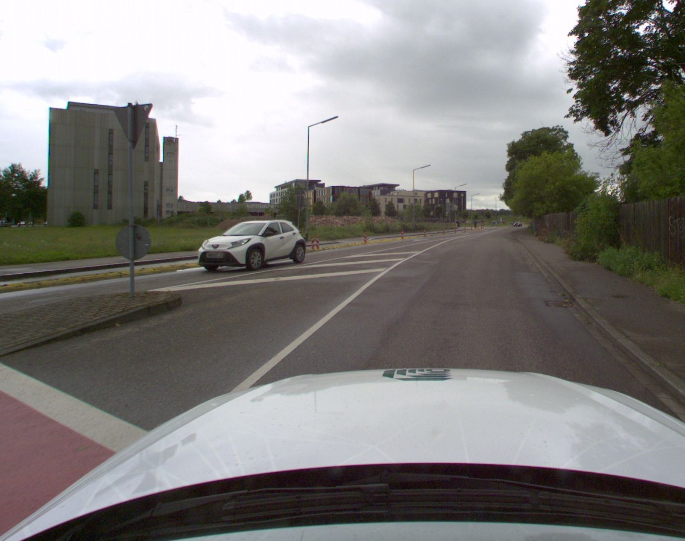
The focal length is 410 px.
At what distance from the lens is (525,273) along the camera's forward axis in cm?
1162

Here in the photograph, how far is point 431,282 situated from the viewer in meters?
10.2

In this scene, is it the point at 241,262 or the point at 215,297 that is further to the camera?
the point at 241,262

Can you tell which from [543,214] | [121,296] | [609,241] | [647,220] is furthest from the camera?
[543,214]

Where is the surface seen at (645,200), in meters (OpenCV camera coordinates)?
(9.64, -2.12, 11.63)

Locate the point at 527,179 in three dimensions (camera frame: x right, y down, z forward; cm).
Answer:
(1845, -871, 3799)

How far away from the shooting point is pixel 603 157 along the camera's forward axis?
24.8 metres

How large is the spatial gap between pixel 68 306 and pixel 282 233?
24.6 feet

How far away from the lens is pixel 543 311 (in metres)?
6.80

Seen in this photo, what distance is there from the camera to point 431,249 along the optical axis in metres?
20.8

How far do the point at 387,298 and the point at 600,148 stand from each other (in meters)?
24.1

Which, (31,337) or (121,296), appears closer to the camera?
(31,337)

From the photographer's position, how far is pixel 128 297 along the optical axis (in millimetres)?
7583

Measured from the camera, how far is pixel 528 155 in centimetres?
4499

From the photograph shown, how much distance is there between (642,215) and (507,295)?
6.18 metres

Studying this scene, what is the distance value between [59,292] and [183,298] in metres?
3.27

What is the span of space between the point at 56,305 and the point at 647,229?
43.4 feet

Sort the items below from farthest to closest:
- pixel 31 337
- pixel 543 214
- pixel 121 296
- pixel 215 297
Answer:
pixel 543 214
pixel 215 297
pixel 121 296
pixel 31 337

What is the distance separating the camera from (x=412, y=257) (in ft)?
54.3

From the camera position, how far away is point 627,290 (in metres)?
7.88

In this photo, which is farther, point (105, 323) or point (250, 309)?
point (250, 309)

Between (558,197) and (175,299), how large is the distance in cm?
3678

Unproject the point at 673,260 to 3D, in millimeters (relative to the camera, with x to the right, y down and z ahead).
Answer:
(7895, -171, 8803)
